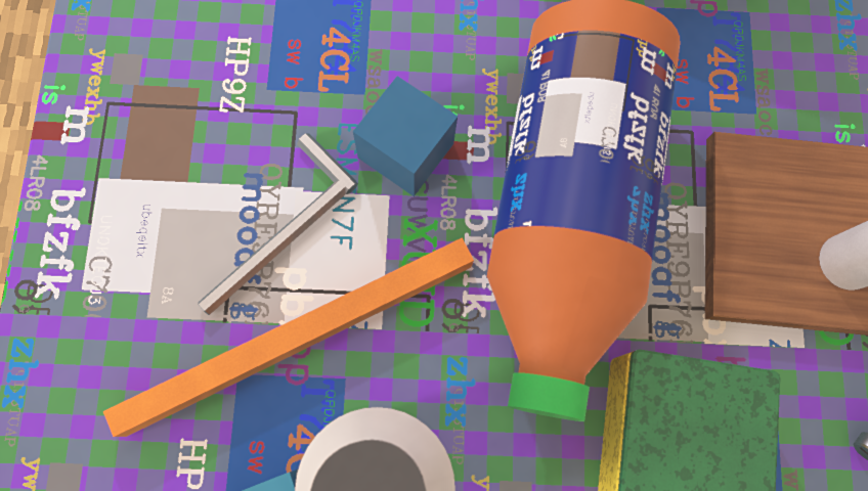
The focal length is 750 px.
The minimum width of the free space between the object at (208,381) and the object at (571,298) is 0.9 cm.
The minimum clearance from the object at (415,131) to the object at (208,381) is 3.0 cm.
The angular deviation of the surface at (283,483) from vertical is 90°.
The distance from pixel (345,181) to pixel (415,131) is 4.3 cm.
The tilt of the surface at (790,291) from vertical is 90°.
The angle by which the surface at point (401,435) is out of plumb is 24°.
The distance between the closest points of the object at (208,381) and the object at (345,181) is 2.0 cm.
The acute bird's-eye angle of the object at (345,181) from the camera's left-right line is 44°.
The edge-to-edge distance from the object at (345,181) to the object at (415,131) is 0.9 cm.
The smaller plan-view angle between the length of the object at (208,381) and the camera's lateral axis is 27°.
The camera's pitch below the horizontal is 76°.
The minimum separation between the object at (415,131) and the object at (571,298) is 2.4 cm.
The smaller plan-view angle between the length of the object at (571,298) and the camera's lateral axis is 79°.
